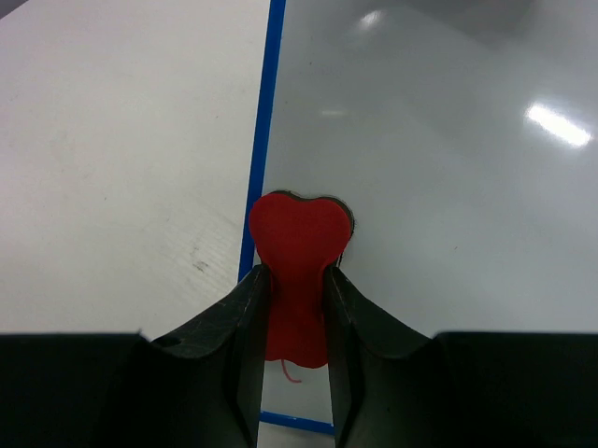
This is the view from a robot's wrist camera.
Prompt: Determine whether the spot at pixel (202,21) or the spot at pixel (443,158) is closer to the camera.
Response: The spot at pixel (443,158) is closer to the camera.

Prompt: From where the camera stands, is the spot at pixel (47,181) or the spot at pixel (452,153) closer?
Response: That's the spot at pixel (452,153).

Prompt: What is the depth value of the spot at pixel (439,158)?
Response: The camera is 15.1 cm from the spot at pixel (439,158).

Prompt: Checking: how far is the spot at pixel (105,381) from my camera right now?
Response: It's 3.2 cm away.

Prompt: How distant is the spot at pixel (202,21) from the spot at pixel (443,158)?
Response: Roughly 28.3 cm in a straight line.

Prompt: Estimate the distance from the camera to the spot at pixel (488,319).
Response: It's about 16.2 cm away.

